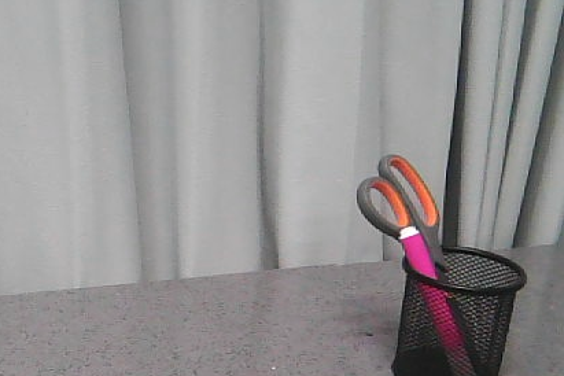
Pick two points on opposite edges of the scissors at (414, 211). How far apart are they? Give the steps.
True span ≈ 4.2 cm
Endpoints: (391, 235), (431, 195)
Span in the image = √((431 − 391)² + (235 − 195)²) = 57 px
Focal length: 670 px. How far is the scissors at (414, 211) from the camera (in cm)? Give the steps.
Distance from the camera = focal length × true span ÷ span in the image = 670 × 4.2 ÷ 57 = 49.4 cm
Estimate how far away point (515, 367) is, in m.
0.569
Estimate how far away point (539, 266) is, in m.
0.783
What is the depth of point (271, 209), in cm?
73.9
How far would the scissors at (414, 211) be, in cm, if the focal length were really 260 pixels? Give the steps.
Distance from the camera = focal length × true span ÷ span in the image = 260 × 4.2 ÷ 57 = 19.2 cm
